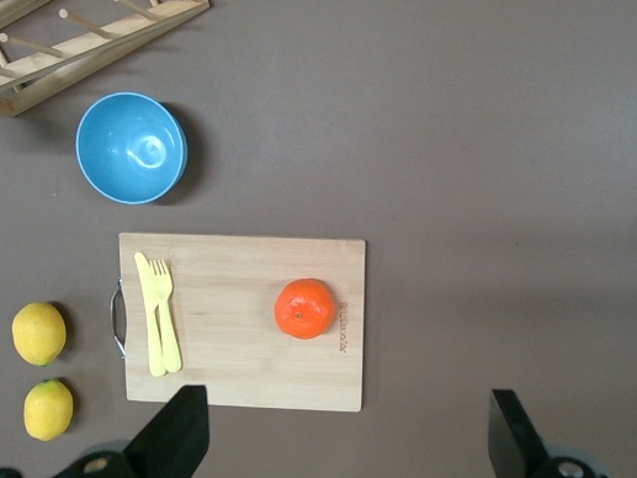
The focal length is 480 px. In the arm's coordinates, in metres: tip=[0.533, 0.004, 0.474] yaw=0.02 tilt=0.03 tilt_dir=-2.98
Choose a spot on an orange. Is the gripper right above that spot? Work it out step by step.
Orange: pixel (306, 308)
Where the gripper would land: (383, 249)
Gap right in the picture ~ -0.093 m
Gap up in the picture ~ -0.062 m
Picture right, in the arm's axes = (cos(yaw), sin(yaw)) = (cos(0.02), sin(0.02)) = (1.000, 0.020)
Picture up, in the arm's axes = (-sin(yaw), cos(yaw)) = (-0.020, 1.000)
Move = gap right * picture right + gap up * picture up = -0.093 * (1.000, 0.020) + (-0.062) * (-0.020, 1.000) = (-0.092, -0.064) m
Goal = tip + move = (0.533, 0.004) + (-0.092, -0.064) = (0.441, -0.060) m
Length of the move = sqrt((-0.092)**2 + (-0.064)**2) = 0.112 m
Lined up (within 0.02 m)? 0.112 >= 0.02, so no
